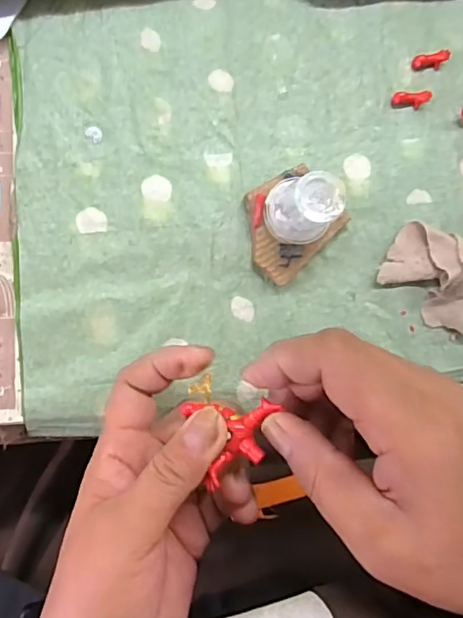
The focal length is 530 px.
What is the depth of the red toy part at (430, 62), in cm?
34.2
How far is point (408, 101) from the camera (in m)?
0.335
